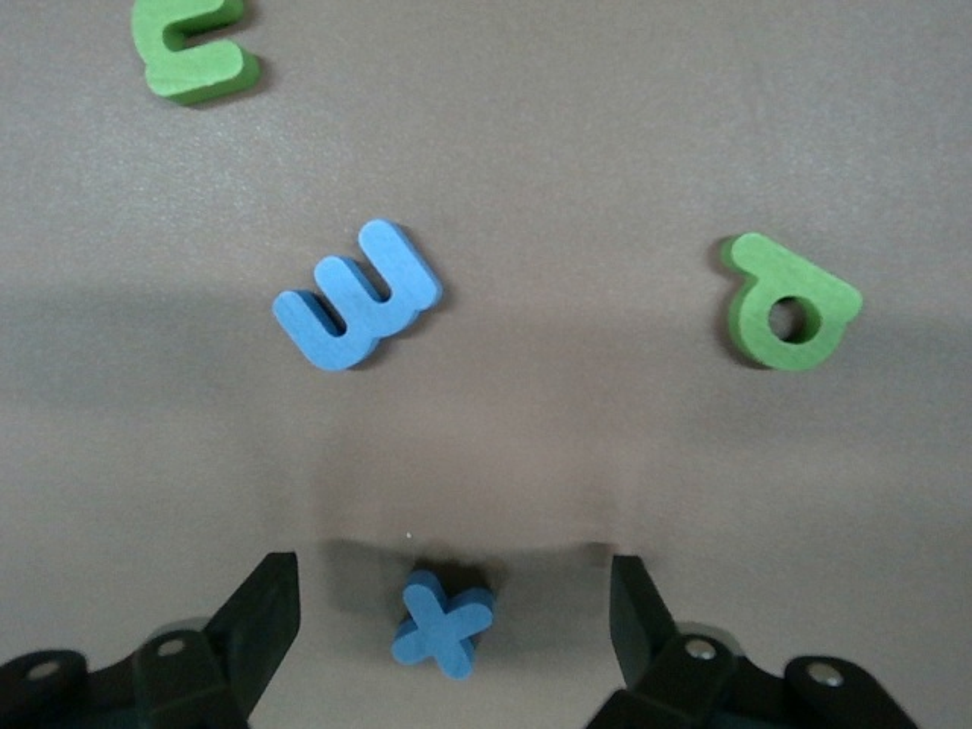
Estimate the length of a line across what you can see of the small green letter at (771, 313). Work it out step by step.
Physical size ≈ 2.4 cm
Opposite edges: (748, 354), (803, 258)
Size in pixels = √((803 − 748)² + (354 − 258)²) = 111 px
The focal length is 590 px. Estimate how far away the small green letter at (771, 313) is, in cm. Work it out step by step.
Depth = focal length × physical size ÷ size in pixels = 590 × 2.4 ÷ 111 = 12.8 cm
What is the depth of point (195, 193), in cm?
14.4
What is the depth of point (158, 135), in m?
0.142
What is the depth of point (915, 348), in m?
0.138
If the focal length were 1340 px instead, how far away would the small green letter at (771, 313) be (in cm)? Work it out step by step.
Depth = focal length × physical size ÷ size in pixels = 1340 × 2.4 ÷ 111 = 29.0 cm
